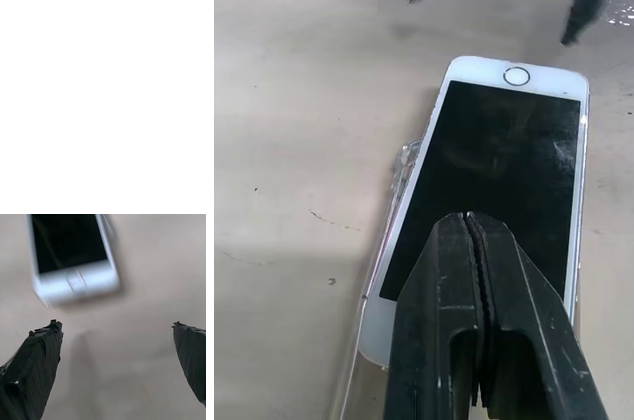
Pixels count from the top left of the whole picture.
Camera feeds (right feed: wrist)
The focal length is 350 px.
The segment joining the white smartphone seen at (x=503, y=166) and point (x=321, y=190) has a length of 62 mm.
In this image, the depth of the white smartphone seen at (x=503, y=166) is roughly 113 mm.
Relative to the camera, point (x=228, y=168) sits at a depth of 122 mm.
Comparing point (x=321, y=190) with point (x=314, y=17), the object at greater depth is point (x=314, y=17).
The scene depth at point (x=436, y=219) is 105 mm.
